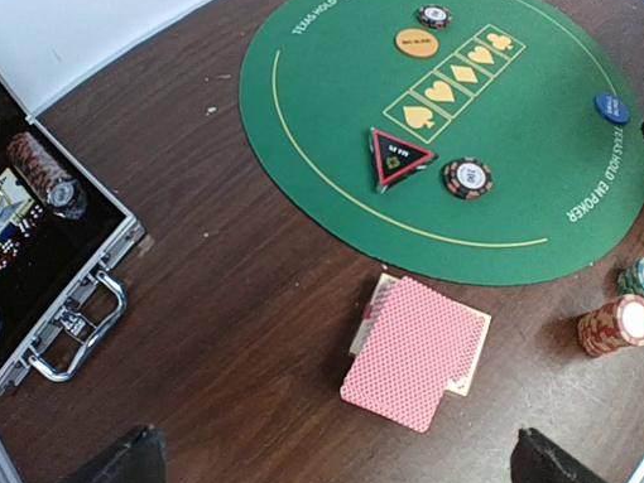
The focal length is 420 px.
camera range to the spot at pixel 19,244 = 34 cm
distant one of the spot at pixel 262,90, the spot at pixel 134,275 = the spot at pixel 262,90
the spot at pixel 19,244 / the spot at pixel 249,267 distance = 23 cm
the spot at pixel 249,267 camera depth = 34 cm
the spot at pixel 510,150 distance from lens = 38 cm
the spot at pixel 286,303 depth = 33 cm
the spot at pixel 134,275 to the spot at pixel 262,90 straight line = 23 cm
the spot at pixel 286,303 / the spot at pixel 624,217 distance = 34 cm
